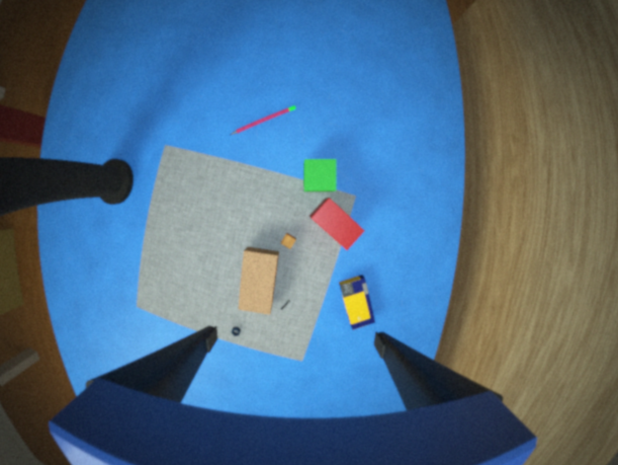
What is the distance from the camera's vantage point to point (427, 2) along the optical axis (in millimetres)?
392

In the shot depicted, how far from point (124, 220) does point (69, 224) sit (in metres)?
0.183

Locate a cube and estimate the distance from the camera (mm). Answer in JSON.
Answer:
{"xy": [288, 240], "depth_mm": 422}

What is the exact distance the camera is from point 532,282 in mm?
403

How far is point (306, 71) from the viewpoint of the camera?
407 mm

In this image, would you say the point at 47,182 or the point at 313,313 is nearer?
the point at 47,182

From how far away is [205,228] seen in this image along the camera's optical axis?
1.416 ft

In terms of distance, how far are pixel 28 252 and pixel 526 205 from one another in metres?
2.503

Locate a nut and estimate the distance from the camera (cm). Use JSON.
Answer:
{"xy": [235, 333], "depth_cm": 45.2}

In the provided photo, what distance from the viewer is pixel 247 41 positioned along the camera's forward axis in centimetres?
39.3

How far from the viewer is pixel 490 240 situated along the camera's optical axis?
1.854 ft

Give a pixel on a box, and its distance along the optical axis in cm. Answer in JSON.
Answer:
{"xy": [337, 223], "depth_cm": 37.9}

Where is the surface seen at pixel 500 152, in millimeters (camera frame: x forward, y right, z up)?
(518, 487, 201)

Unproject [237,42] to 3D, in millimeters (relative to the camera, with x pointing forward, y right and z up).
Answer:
(392, -135, 363)

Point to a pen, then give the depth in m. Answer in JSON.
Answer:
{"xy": [264, 120], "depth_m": 0.409}

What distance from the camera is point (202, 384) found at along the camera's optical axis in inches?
18.52

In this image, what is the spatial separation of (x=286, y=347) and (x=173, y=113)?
49.1cm

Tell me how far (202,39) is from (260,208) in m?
0.367

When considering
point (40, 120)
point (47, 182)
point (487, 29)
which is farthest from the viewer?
point (40, 120)

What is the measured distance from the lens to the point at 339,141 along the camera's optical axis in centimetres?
42.6

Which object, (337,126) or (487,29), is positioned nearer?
(337,126)
